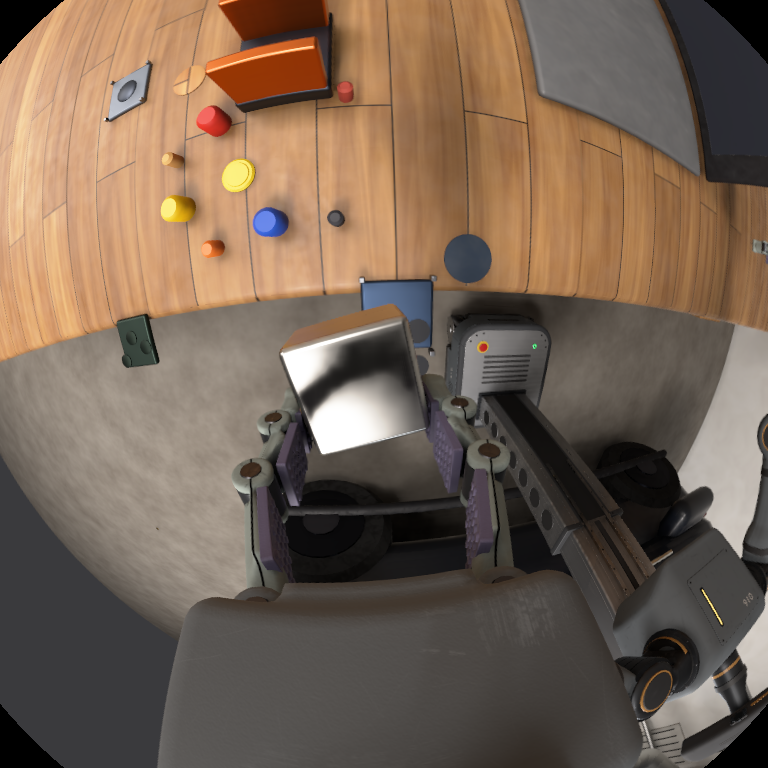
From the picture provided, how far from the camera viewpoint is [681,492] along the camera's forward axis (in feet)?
3.887

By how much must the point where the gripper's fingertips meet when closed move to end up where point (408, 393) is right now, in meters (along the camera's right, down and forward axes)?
(0.017, -0.011, -0.023)

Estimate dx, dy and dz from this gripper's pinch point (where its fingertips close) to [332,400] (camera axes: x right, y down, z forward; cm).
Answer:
(-1.2, -0.9, -2.5)

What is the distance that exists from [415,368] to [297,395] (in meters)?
0.046

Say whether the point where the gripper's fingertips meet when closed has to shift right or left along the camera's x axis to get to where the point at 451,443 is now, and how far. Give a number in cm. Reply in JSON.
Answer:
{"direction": "right", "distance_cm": 3.1}

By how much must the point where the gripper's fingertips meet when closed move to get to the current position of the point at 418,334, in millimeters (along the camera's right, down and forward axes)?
(56, -85, 280)

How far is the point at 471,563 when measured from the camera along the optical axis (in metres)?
0.072

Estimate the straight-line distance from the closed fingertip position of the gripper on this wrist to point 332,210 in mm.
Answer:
322

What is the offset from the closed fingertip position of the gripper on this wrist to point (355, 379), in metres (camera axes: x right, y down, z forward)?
(-0.003, -0.017, -0.027)

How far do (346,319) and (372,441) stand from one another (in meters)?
0.052

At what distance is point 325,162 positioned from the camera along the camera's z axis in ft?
1.026

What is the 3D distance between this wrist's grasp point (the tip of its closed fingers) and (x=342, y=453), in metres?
1.502

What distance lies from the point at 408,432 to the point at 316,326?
2.36 inches

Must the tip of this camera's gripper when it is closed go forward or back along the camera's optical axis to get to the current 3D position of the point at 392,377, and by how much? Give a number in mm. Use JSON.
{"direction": "back", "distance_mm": 26}

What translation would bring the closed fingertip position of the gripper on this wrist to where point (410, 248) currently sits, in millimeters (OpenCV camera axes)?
(43, -196, 234)

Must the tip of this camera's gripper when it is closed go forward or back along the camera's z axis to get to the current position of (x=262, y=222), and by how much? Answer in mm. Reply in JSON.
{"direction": "forward", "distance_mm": 165}

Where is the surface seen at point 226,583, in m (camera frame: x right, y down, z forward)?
(-1.611, 2.040, 2.313)

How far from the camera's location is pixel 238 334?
125.3cm

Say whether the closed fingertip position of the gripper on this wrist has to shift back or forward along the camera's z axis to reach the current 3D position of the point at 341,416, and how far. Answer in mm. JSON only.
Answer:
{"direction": "back", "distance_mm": 22}

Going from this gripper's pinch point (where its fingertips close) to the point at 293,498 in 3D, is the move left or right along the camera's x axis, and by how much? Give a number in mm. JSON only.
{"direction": "left", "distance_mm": 25}
